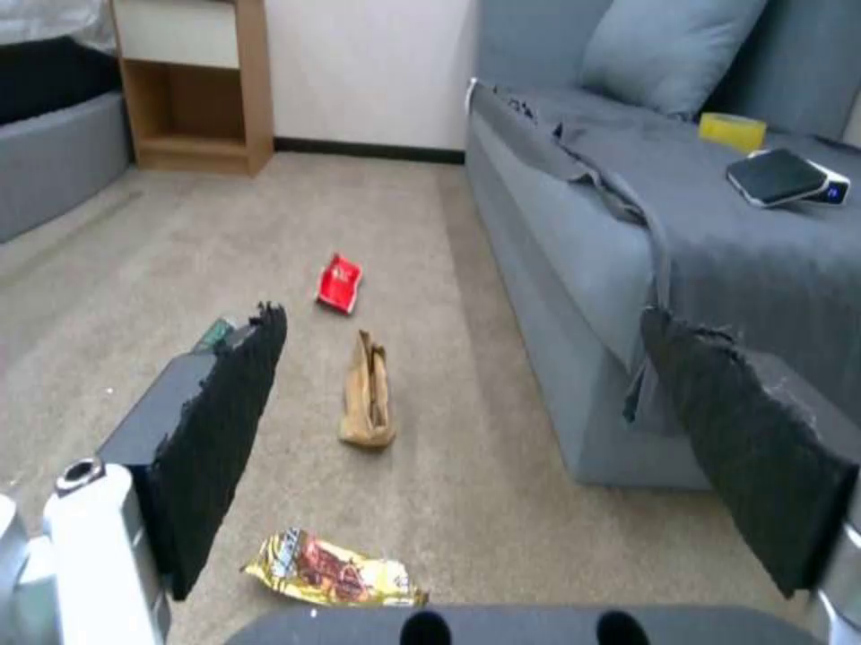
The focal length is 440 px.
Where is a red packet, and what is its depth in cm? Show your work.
Location: (342, 276)
Edge pixels: (320, 276), (357, 288)
Apparent span = sqrt((357 - 320)**2 + (288 - 276)**2) = 39 px
True span ~ 8.6 cm
Distance = focal length * true span / apparent span = 440 * 8.6 / 39 = 97.0 cm
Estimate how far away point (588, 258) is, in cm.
55.3
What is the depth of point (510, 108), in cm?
104.7
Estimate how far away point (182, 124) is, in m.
1.743
